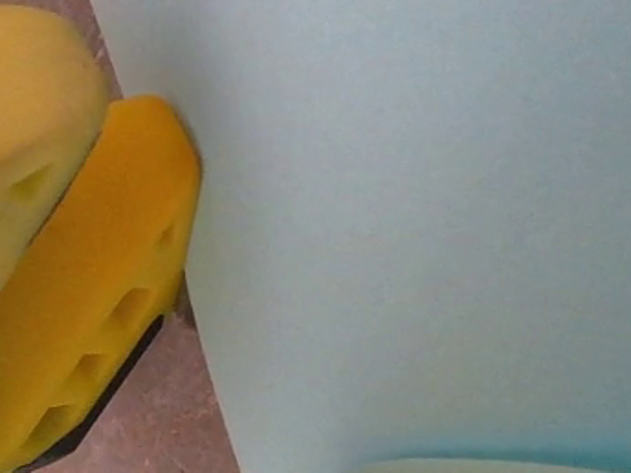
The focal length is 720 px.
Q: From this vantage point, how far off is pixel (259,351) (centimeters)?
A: about 10.8 cm
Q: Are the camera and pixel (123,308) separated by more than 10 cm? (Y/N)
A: Y
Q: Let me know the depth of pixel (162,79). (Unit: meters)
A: about 0.114 m
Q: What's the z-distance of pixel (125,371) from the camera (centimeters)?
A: about 12.9 cm
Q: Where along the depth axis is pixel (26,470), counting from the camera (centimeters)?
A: about 12.2 cm
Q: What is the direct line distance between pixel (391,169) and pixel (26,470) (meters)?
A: about 0.088 m
